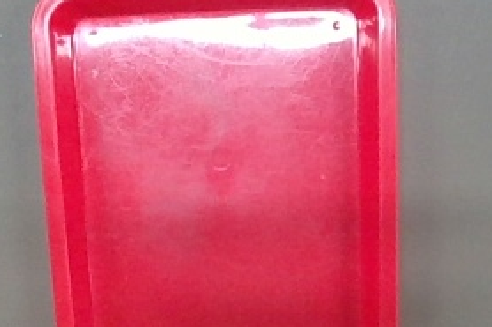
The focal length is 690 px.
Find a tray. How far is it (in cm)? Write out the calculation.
Pixel: (216, 188)
Edge pixels: (46, 199), (399, 184)
Size in pixels = √((399 - 46)² + (199 - 184)²) = 353 px
Real size ≈ 26.6 cm
Depth = focal length × real size / size in pixels = 690 × 26.6 / 353 = 52.0 cm
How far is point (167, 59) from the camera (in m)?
0.524
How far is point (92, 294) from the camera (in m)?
0.555
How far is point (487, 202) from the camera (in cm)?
54.1
